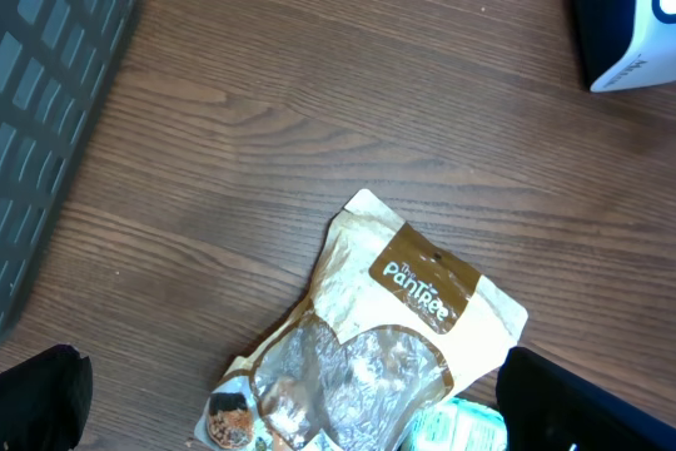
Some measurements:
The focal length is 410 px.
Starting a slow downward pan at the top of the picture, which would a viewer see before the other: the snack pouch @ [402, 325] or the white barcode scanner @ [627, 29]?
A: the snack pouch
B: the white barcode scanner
B: the white barcode scanner
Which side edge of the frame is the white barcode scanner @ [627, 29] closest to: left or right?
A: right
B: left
A: right
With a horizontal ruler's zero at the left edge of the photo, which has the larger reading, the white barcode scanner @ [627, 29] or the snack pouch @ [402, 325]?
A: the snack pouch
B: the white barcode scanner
B: the white barcode scanner
